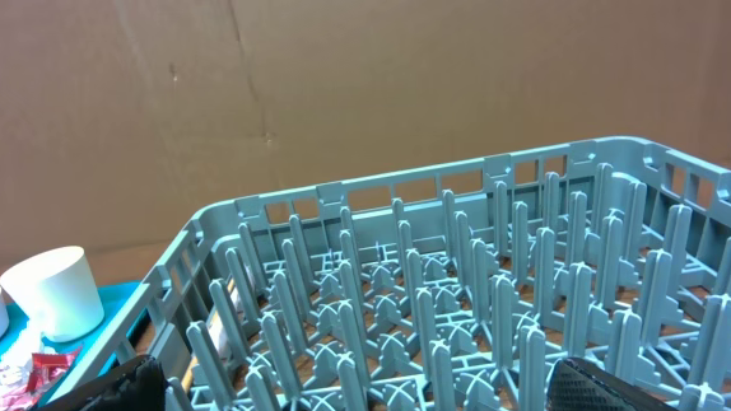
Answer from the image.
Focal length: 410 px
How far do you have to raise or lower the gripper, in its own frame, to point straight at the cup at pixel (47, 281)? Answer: Down by 5.3 in.
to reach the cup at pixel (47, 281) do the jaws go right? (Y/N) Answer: N.
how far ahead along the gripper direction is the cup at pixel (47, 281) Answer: Approximately 9.9 in.
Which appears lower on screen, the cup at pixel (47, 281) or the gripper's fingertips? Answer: The gripper's fingertips.
